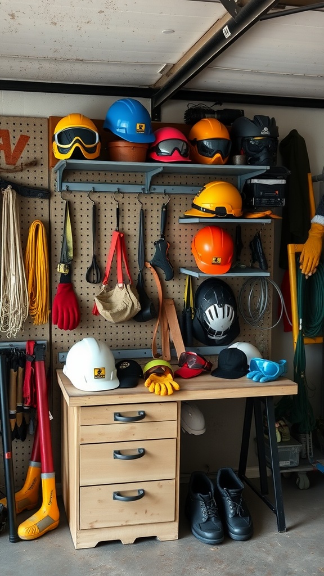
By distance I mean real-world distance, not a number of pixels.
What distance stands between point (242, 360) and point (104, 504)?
1104 mm

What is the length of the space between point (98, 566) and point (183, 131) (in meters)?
2.55

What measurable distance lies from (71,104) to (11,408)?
6.20 ft

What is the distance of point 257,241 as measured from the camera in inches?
152

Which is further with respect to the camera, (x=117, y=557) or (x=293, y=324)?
(x=293, y=324)

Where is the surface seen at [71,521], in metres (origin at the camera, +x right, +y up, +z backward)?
(-0.51, -1.30, -3.32)

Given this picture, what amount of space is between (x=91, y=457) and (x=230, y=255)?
1400mm

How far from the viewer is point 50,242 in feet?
12.0

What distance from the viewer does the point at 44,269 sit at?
3.57 meters

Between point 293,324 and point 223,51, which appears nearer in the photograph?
point 223,51

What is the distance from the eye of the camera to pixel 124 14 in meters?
2.56

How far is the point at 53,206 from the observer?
363 cm

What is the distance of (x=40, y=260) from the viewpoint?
3557 mm

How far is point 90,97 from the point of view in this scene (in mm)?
3730

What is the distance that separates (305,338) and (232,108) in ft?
5.40

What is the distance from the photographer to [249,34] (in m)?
2.77

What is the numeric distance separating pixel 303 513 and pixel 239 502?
20.3 inches

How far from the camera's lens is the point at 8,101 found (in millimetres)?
3594

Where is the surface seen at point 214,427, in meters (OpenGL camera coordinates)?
(0.36, -0.97, -4.13)

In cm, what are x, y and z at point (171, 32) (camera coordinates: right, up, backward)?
(5, 119, -277)
